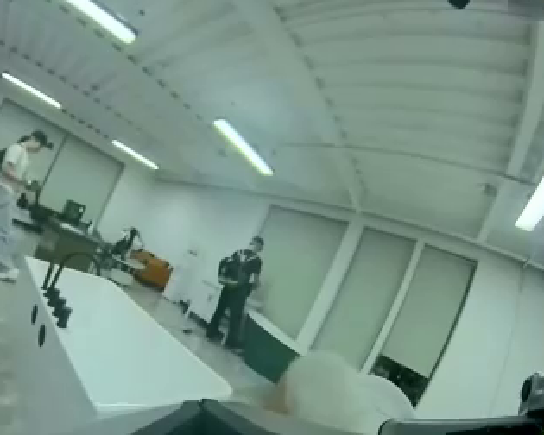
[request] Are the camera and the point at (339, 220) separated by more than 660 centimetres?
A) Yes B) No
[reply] B) No
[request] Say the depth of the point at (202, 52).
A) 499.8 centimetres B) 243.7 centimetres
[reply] B) 243.7 centimetres
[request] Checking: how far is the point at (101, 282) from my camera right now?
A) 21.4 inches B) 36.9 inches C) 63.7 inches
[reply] C) 63.7 inches
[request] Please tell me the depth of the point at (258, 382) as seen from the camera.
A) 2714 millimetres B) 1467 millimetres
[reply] A) 2714 millimetres
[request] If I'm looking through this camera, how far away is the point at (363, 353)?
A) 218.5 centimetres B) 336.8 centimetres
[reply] B) 336.8 centimetres
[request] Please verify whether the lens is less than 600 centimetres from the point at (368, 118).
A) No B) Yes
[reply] B) Yes
